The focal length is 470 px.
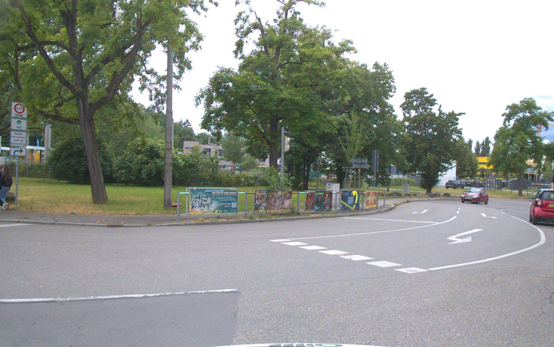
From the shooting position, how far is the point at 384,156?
1703 inches

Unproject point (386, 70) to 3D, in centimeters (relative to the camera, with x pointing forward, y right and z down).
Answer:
(4411, 996, -907)

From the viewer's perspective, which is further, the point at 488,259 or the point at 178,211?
the point at 178,211

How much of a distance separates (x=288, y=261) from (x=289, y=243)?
2.36 meters

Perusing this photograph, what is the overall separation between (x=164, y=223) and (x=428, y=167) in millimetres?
42059

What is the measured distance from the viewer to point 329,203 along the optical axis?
20715mm

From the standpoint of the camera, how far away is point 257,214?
18767 mm

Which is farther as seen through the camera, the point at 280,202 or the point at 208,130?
the point at 208,130

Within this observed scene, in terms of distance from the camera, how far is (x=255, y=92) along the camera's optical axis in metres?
22.2

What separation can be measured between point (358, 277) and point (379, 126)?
41.3m

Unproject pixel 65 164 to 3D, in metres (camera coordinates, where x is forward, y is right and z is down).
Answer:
(37.64, -17.48, -0.44)

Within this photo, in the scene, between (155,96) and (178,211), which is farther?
(155,96)

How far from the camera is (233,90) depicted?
22.5m

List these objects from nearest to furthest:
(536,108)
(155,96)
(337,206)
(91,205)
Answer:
(91,205)
(337,206)
(155,96)
(536,108)

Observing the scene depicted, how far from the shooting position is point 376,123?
47.6 meters

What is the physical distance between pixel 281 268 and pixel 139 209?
12.1m

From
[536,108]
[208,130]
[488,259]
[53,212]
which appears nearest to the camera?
[488,259]

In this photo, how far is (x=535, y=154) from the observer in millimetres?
65773

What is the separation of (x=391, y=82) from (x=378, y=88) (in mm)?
2433

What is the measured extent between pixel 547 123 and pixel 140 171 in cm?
5437

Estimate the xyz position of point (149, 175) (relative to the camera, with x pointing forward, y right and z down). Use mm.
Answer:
(38153, -10817, 344)

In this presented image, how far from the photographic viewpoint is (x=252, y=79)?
2272 centimetres

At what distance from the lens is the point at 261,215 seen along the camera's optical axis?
17865mm
